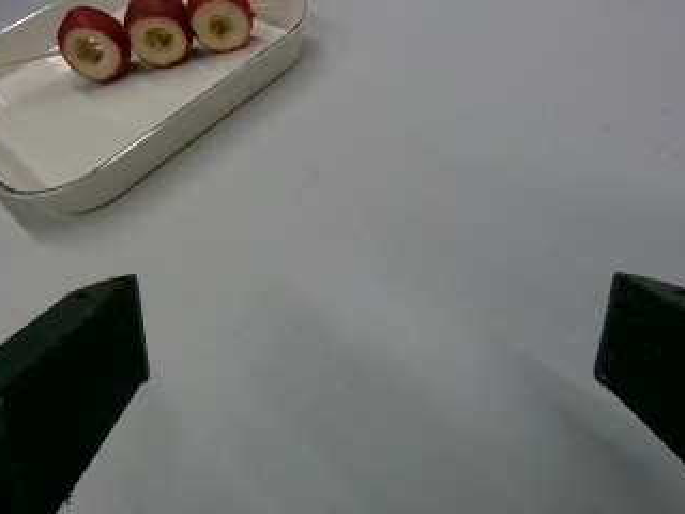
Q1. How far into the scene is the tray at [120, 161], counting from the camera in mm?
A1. 162 mm

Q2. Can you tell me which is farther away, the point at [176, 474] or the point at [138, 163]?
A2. the point at [138, 163]

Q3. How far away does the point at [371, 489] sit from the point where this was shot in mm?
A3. 106 mm

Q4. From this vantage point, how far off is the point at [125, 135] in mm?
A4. 195 mm

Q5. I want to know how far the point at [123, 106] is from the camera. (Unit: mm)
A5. 208 mm

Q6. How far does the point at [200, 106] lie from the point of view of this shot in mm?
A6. 175 mm

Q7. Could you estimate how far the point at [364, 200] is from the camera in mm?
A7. 158 mm

